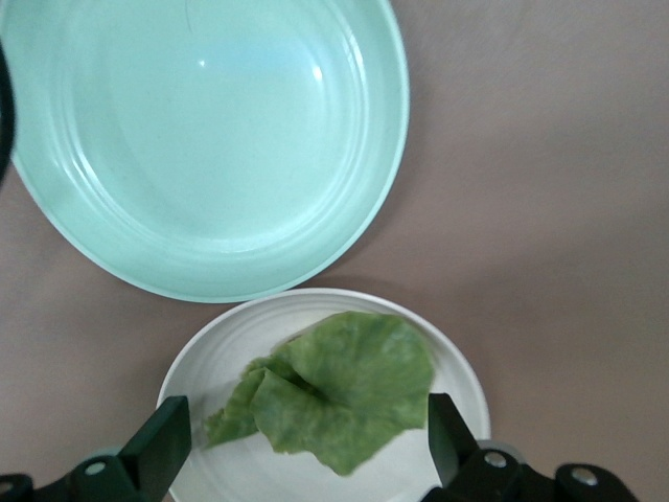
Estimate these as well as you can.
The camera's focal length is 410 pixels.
### I need to center on the beige plate at pixel 450,366. Shift left or right?
right

### Compute the distance from the fingertips to the lettuce at pixel 340,391.
2.6 inches

### In the approach direction, what's the distance between the fingertips and the green plate at pixel 200,137?
2.3 inches

### Give the two-axis move, ignoring depth, that centers the gripper on the green plate at pixel 200,137.
2.3 inches left and 4.5 inches up

